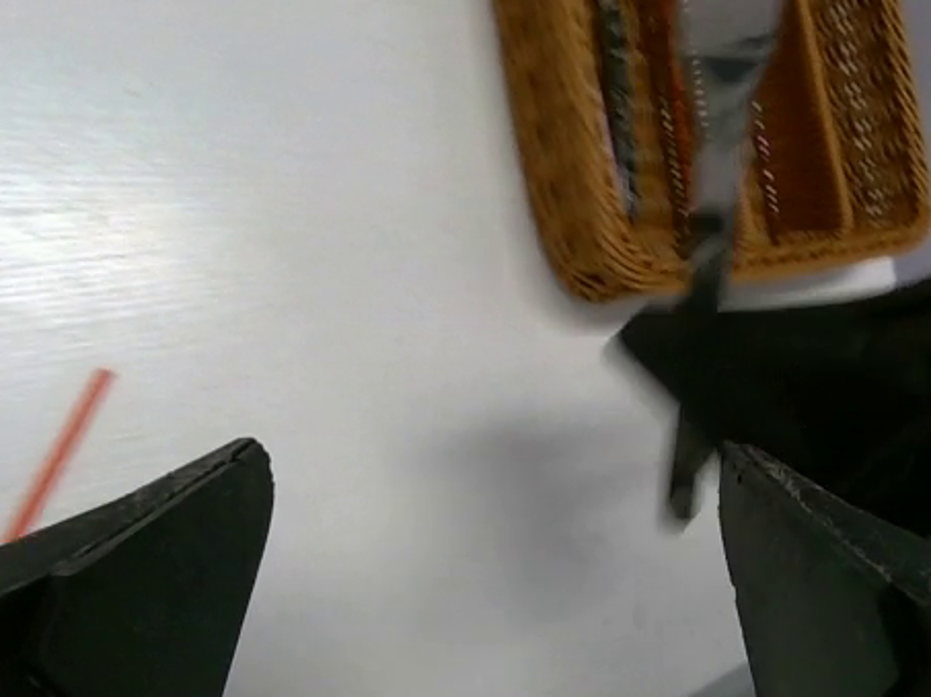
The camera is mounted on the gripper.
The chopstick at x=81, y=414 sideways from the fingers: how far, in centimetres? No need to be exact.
Probably 16 centimetres to the left.

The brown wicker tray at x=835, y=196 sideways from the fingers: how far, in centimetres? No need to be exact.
Probably 19 centimetres to the right.

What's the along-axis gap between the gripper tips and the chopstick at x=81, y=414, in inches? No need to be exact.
Around 4 inches to go.

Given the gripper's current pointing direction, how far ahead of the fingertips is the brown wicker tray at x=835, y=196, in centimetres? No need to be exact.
31 centimetres ahead.

